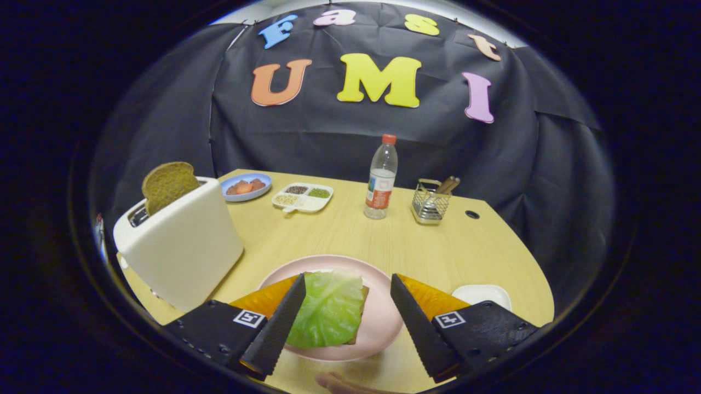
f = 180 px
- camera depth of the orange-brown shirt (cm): can't see any orange-brown shirt
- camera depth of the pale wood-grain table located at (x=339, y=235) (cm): 37.7
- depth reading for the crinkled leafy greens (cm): 16.3
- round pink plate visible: true
